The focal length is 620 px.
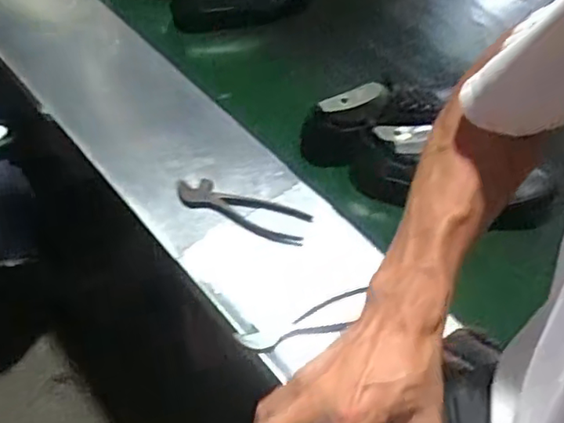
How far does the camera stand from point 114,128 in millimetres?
1045

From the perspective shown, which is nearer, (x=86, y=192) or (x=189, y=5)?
(x=189, y=5)

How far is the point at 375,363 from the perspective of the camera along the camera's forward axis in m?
0.407

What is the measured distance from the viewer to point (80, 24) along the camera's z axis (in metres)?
1.214

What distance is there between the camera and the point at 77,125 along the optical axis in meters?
1.024

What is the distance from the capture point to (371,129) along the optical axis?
91.4 centimetres

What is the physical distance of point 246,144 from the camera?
96.3 cm

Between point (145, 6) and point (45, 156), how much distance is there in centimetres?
35.5

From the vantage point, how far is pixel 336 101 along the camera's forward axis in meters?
0.938

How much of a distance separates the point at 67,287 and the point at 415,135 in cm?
80.7

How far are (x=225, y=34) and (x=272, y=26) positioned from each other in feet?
0.378

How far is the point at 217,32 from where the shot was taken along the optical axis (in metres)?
1.244

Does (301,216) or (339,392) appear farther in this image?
(301,216)

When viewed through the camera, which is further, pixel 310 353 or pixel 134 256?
pixel 134 256

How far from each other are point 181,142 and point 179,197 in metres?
0.114

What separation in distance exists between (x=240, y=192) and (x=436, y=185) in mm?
462

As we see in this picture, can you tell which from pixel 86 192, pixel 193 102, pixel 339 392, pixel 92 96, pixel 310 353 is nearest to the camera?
pixel 339 392

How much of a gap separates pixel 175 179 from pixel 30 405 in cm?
87.0

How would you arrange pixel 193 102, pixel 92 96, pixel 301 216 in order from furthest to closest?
pixel 92 96
pixel 193 102
pixel 301 216

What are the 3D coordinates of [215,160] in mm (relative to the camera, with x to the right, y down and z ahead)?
(-100, -76, 933)

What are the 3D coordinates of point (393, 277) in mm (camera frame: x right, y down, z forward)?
(79, 47, 449)

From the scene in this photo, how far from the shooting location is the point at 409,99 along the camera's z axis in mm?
953

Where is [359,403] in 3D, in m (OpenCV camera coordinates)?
(0.048, 0.120, 0.391)
